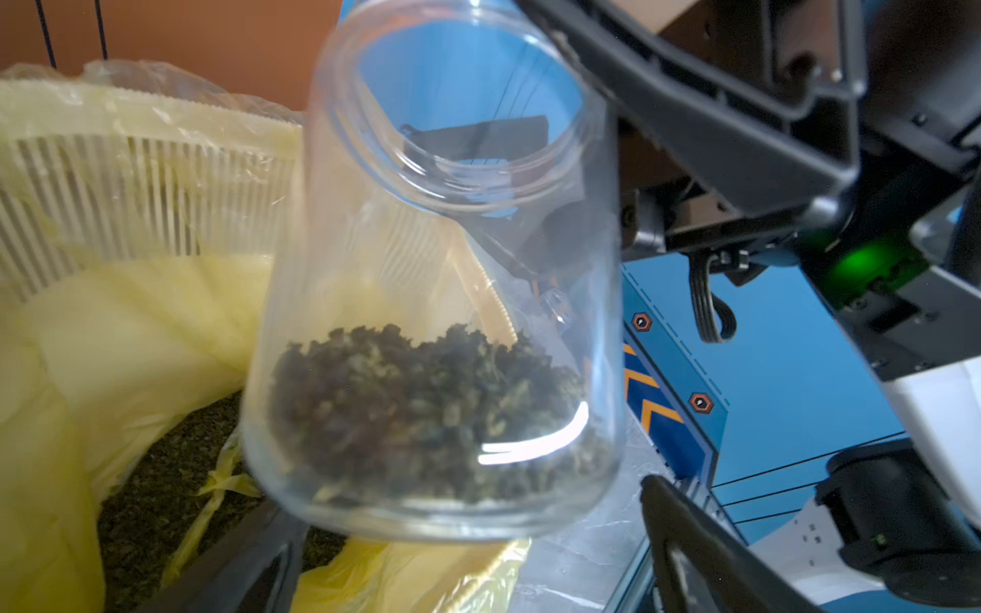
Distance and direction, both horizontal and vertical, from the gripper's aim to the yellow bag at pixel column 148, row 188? 0.172 m left, 0.057 m up.
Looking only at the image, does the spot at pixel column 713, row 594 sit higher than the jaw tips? No.
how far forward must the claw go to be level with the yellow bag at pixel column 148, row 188 0.121 m.
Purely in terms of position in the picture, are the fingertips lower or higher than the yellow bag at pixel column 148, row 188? Lower.
